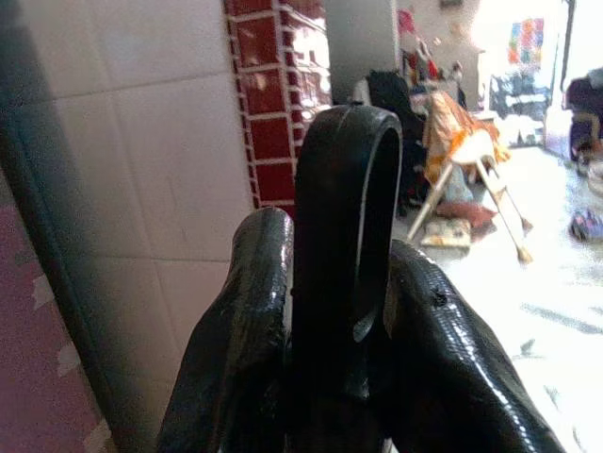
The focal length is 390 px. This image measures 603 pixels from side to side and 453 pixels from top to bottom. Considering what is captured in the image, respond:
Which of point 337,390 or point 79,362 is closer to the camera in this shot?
point 337,390

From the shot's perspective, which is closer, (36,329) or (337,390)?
(337,390)

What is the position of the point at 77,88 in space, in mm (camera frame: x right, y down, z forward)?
(-288, -176, 489)

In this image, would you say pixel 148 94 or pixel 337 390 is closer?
pixel 337 390

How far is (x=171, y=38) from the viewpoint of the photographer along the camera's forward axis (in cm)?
42.8

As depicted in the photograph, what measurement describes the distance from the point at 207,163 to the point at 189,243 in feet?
0.403

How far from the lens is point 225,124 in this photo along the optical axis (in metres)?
0.449

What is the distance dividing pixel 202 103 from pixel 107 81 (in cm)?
13.1

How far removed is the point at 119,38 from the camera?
1.465ft

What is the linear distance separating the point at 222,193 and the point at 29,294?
0.885ft

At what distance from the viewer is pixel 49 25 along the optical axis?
0.462 metres

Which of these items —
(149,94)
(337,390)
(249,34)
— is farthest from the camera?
(149,94)

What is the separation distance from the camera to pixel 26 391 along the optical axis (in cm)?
46.8

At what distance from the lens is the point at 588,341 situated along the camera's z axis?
1.310m

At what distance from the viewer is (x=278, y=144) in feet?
1.422

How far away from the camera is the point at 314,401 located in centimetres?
6.4

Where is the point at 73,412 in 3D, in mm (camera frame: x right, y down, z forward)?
(-317, 258, 530)

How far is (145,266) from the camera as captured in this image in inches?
22.77

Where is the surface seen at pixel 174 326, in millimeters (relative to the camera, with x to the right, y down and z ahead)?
(-204, 159, 610)

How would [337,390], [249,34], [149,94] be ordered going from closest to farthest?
[337,390] → [249,34] → [149,94]

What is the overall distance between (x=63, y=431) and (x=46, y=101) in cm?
44.1

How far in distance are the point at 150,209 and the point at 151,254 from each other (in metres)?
0.074

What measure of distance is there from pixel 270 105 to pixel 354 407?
393mm
